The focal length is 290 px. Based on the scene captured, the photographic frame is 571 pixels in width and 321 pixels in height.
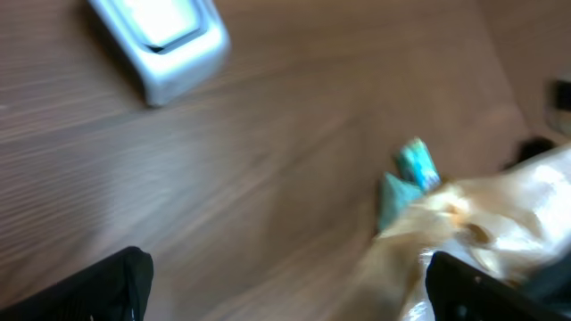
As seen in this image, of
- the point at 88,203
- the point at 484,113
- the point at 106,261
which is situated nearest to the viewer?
the point at 106,261

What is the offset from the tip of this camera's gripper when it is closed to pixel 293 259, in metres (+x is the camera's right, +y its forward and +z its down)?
(0.009, 0.245, 0.081)

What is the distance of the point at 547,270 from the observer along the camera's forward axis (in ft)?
0.464

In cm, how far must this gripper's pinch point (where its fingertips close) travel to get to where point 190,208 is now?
22.0

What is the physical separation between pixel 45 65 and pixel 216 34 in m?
0.152

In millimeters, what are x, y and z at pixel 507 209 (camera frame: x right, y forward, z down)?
(125, 162, 27)

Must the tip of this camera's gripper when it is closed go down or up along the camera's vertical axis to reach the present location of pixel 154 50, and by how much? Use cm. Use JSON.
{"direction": "up", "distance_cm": 12.6}

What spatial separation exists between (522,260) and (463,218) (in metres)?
0.032

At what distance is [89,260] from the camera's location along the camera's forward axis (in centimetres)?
24.3

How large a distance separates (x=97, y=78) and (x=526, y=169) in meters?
0.348

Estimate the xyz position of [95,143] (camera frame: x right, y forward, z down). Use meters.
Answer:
(-0.174, 0.262, -0.017)

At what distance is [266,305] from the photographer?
1.028ft

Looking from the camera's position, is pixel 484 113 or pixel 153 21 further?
pixel 484 113

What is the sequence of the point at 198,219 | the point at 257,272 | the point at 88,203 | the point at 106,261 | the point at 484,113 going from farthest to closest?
the point at 484,113 → the point at 257,272 → the point at 198,219 → the point at 88,203 → the point at 106,261

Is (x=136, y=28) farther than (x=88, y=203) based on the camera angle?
No

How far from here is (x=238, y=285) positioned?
0.302 metres

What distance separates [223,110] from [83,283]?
0.279 metres

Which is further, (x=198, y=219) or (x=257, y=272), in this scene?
(x=257, y=272)

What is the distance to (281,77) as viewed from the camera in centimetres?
38.3

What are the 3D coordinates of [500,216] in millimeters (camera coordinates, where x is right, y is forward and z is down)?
(120, 161, 31)

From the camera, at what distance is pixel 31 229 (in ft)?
0.748

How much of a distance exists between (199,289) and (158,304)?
38 millimetres

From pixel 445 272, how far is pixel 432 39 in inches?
25.29

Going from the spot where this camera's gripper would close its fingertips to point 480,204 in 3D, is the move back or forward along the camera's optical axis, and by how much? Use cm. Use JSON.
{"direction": "forward", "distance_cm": 7.5}

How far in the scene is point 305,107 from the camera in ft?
1.293

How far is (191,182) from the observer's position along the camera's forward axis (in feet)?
0.978

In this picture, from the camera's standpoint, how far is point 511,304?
0.061m
